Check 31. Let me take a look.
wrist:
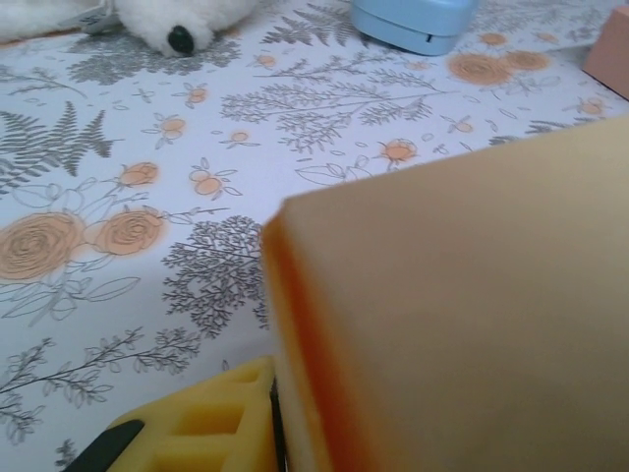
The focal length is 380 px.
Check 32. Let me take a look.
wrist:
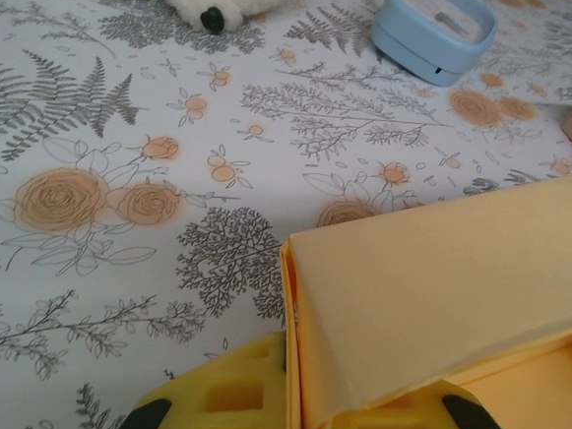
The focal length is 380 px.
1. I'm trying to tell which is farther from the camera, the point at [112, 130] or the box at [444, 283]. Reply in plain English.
Depth comparison of the point at [112, 130] and the box at [444, 283]: the farther is the point at [112, 130].
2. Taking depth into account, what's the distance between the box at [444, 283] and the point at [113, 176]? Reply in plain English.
A straight line from the box at [444, 283] to the point at [113, 176] would be 18.3 centimetres long.
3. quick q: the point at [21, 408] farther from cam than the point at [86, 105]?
No.
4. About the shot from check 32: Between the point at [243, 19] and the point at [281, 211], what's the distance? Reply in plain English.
Going straight from the point at [243, 19] to the point at [281, 211] covers 20.1 centimetres.
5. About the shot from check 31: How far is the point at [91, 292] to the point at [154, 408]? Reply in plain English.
The estimated distance from the point at [154, 408] to the point at [91, 292] is 10.5 centimetres.
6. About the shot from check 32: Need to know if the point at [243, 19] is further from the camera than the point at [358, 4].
No.
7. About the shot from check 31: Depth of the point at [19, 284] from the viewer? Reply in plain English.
The camera sees the point at [19, 284] at a depth of 15.6 centimetres.
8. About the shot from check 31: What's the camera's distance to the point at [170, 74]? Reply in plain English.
The camera depth at the point at [170, 74] is 26.5 centimetres.
